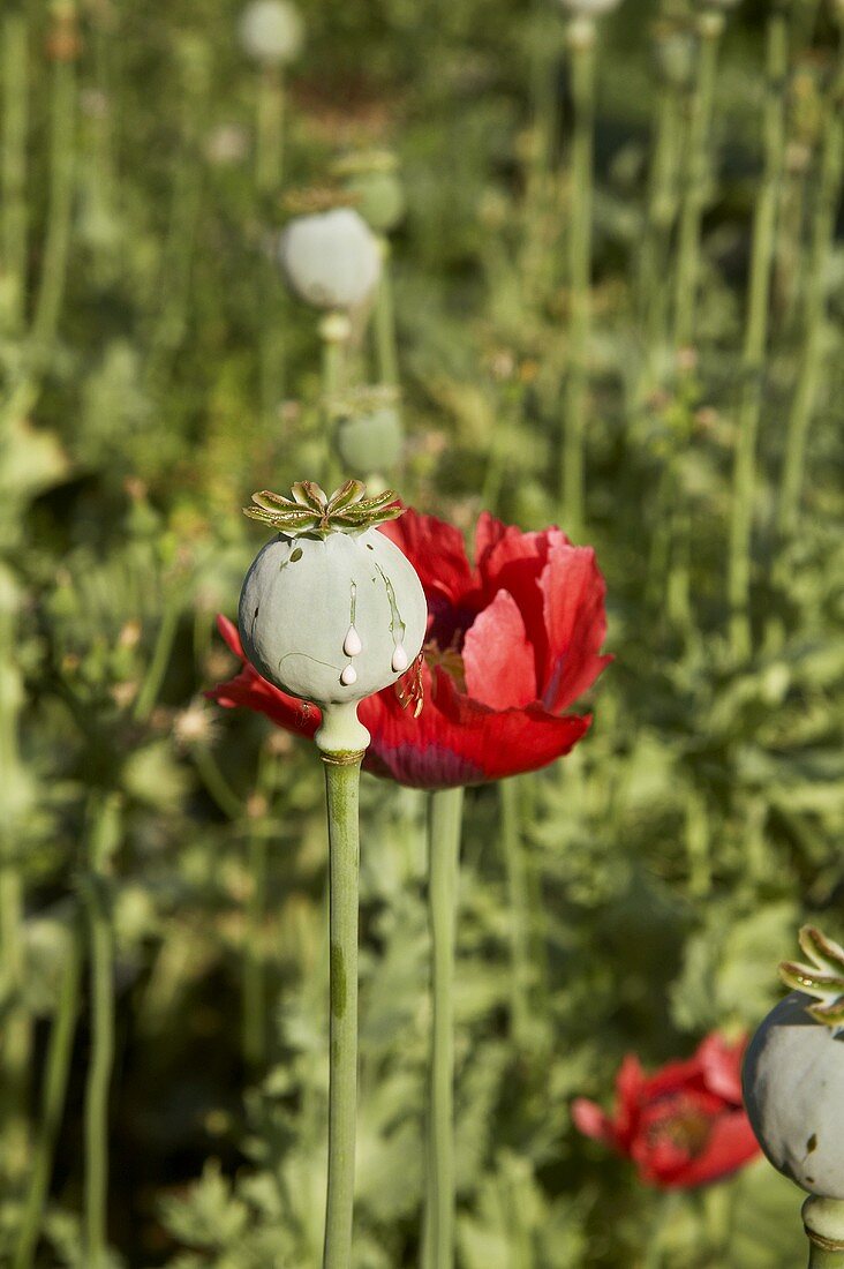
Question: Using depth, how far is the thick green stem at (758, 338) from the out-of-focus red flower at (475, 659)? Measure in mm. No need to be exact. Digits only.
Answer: 577

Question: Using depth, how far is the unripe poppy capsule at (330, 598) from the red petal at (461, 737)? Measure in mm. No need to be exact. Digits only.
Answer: 86

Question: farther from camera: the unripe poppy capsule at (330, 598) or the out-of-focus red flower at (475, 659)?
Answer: out-of-focus red flower

